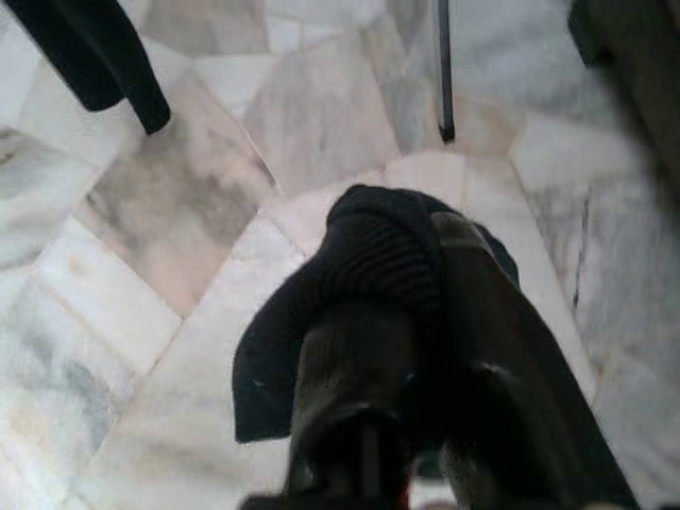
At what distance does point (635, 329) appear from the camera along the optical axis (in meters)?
0.683

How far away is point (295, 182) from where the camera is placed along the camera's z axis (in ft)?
2.540

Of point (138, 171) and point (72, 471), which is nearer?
point (72, 471)

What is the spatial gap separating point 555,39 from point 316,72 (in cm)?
48.5

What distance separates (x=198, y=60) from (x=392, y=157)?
1.452ft

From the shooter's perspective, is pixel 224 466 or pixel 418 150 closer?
pixel 224 466

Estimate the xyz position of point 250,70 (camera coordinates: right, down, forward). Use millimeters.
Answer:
(-179, -354, 846)

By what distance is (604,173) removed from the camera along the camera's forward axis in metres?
0.781

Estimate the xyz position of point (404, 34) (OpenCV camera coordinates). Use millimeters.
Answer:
(127, -433, 860)

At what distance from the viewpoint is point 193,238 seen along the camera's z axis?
2.454ft

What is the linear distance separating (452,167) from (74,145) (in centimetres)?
71.2

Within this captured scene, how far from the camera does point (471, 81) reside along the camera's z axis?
32.71 inches

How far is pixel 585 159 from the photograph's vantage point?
2.592ft

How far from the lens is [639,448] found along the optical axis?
2.068ft

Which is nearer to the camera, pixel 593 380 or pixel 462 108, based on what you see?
pixel 593 380

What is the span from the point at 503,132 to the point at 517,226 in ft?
0.622

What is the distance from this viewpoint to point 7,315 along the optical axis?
718mm

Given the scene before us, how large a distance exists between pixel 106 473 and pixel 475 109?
872 mm

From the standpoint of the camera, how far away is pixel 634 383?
2.159 ft

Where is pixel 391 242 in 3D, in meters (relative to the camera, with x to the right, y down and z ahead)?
(0.007, -0.001, 0.062)

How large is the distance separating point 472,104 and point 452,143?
0.096 m
